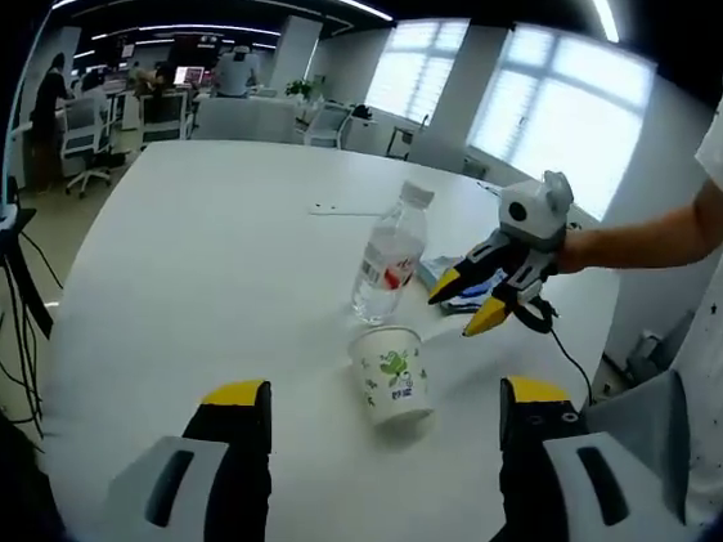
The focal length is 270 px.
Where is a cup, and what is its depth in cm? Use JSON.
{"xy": [387, 362], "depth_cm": 21.9}
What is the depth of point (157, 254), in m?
0.280
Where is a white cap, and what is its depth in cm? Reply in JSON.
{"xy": [417, 196], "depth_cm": 25.4}
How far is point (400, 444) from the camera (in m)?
0.209
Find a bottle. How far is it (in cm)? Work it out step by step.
Position in the image: (396, 241)
Edges: (368, 243), (416, 264)
Apparent size = √((416 - 368)² + (264 - 243)²) = 52 px
Physical size ≈ 5.5 cm
Distance = focal length × physical size / apparent size = 270 × 5.5 / 52 = 28.6 cm
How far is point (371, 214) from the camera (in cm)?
61.1
